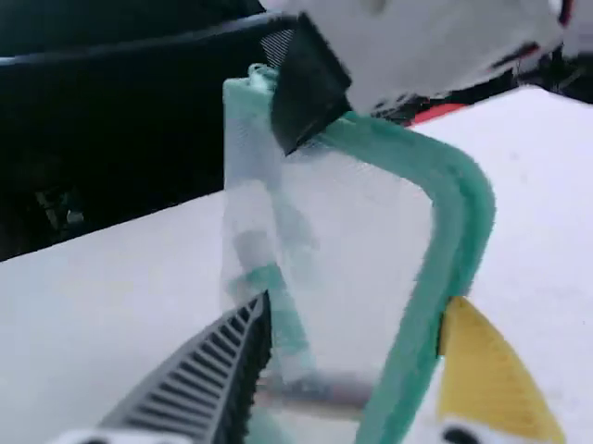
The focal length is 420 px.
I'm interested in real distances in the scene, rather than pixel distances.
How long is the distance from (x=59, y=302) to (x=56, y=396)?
0.12 meters

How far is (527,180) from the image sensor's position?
0.51m

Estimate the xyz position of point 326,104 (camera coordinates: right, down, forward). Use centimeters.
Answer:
(1.0, -4.1, 14.5)

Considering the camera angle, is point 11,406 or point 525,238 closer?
point 11,406

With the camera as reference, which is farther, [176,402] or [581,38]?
[581,38]

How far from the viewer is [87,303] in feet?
1.36

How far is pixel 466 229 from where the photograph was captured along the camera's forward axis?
13.4 centimetres

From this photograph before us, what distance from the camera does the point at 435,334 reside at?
13.1cm

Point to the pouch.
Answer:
(352,259)

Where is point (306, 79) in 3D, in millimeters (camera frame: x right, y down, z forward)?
(3, -51, 150)

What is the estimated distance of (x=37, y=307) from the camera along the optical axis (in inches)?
16.48

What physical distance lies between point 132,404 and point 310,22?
4.81 inches

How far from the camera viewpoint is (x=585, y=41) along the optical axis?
6.899 ft

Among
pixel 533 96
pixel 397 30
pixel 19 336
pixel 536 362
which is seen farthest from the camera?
pixel 533 96

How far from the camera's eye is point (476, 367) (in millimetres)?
98

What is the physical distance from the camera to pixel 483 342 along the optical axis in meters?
0.10

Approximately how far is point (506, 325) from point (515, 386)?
0.29 metres

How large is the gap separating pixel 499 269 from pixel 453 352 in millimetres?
328
